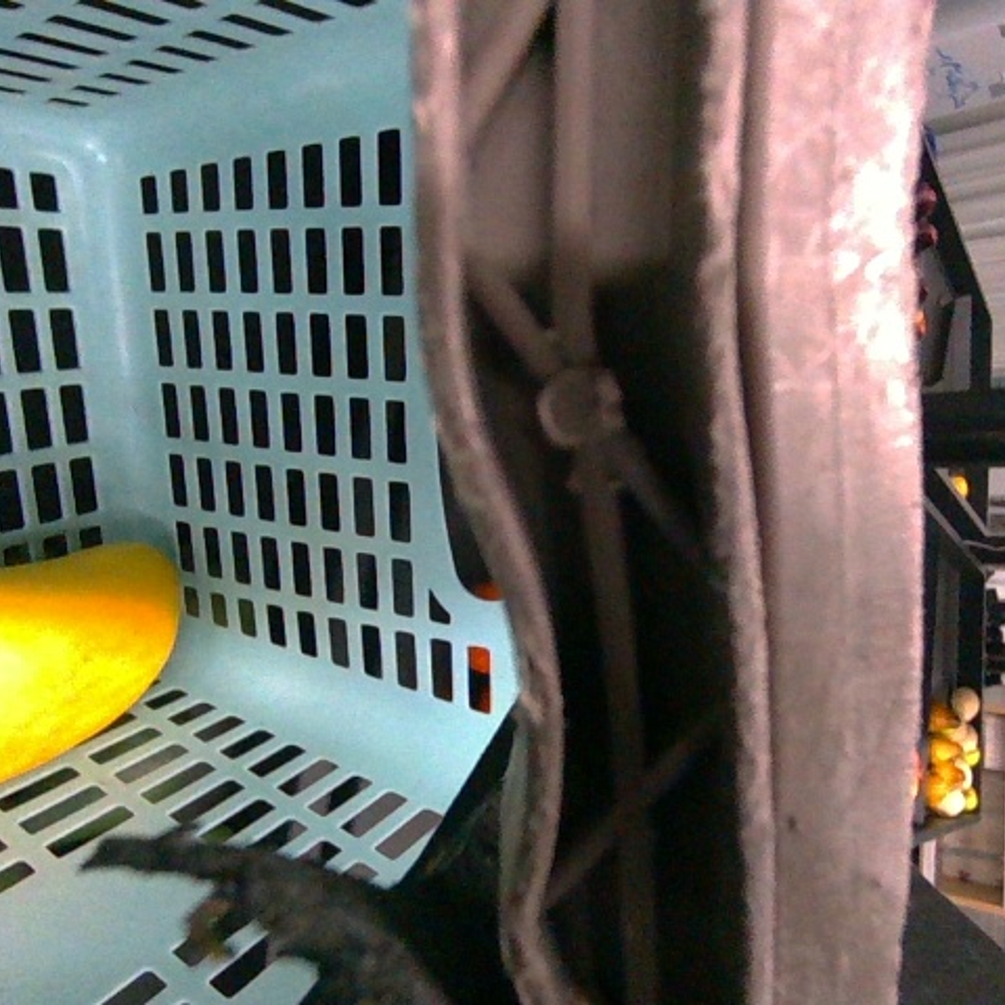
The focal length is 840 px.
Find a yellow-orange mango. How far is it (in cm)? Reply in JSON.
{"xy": [17, 671], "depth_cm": 25.7}
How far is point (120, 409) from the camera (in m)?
0.303
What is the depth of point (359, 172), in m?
0.248
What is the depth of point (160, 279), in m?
0.287
